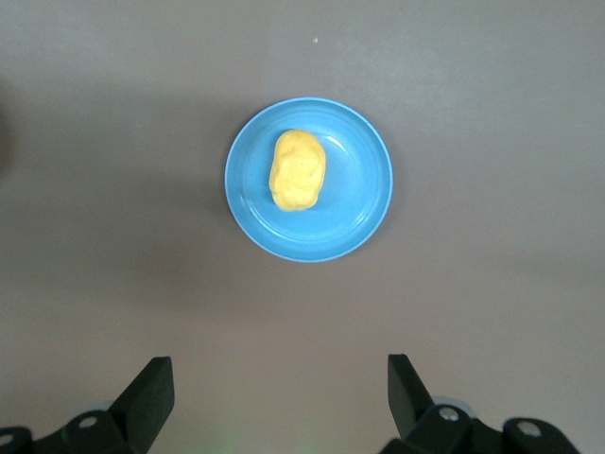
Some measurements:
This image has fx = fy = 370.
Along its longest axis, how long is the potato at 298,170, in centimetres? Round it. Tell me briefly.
A ruler laid along the potato at 298,170 would read about 9 cm.
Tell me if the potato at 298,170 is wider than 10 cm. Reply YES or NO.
NO
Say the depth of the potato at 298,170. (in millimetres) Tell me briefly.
The z-distance from the camera to the potato at 298,170 is 406 mm.
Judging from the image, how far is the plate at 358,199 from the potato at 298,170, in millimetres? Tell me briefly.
The estimated distance from the potato at 298,170 to the plate at 358,199 is 92 mm.
